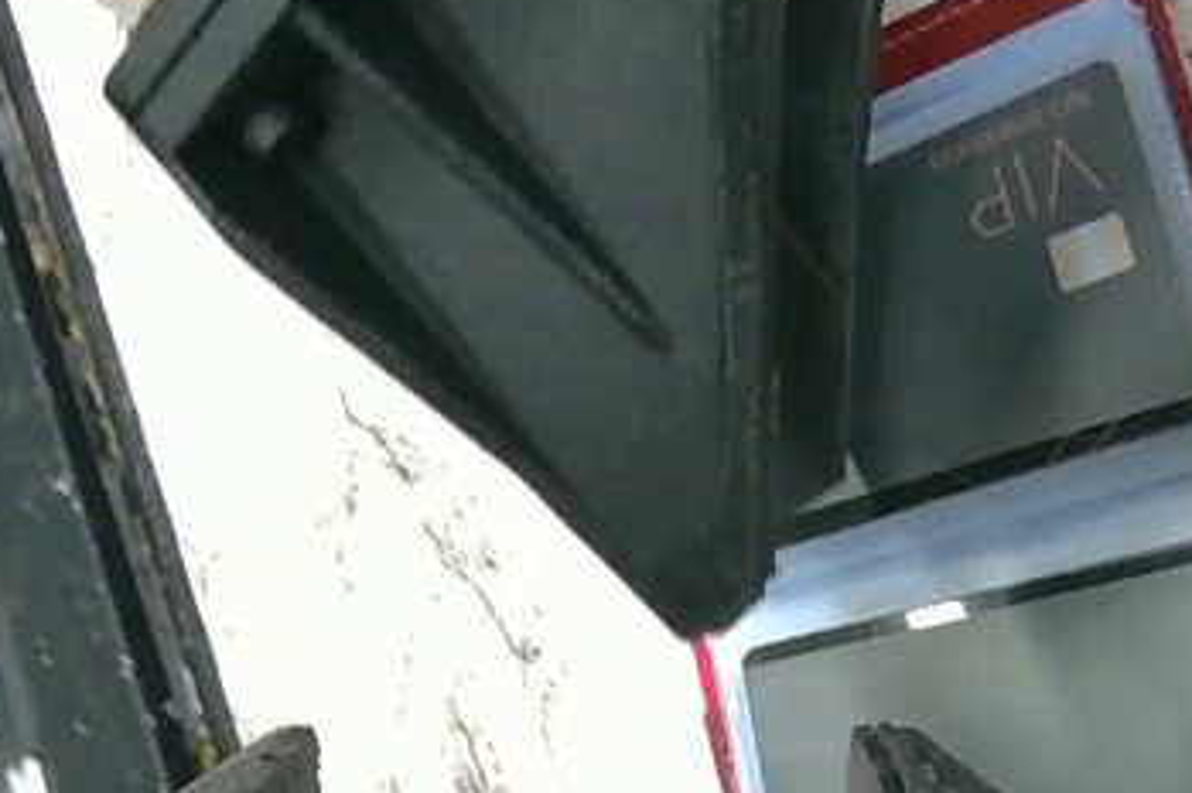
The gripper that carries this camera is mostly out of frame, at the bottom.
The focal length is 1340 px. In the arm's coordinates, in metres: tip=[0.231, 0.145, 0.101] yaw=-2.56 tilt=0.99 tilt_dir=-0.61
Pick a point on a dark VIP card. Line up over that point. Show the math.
Dark VIP card: at (1029, 336)
Going straight down, the gripper lands at: (880, 708)
Offset right in the picture ≈ 0.031 m
Offset up in the picture ≈ 0.058 m
Picture right, in the arm's axes = (cos(yaw), sin(yaw)) = (cos(-2.56), sin(-2.56)) = (-0.836, -0.549)
Picture up, in the arm's axes = (-sin(yaw), cos(yaw)) = (0.549, -0.836)
Move = offset right · picture right + offset up · picture up = 0.031 · (-0.836, -0.549) + 0.058 · (0.549, -0.836) = (0.006, -0.066) m
Target = tip + move = (0.231, 0.145) + (0.006, -0.066) = (0.237, 0.079) m
Distance to move = √(0.006² + (-0.066)²) = 0.066 m
Lined up before moving (within 0.02 m)? 0.066 ≥ 0.02, so no
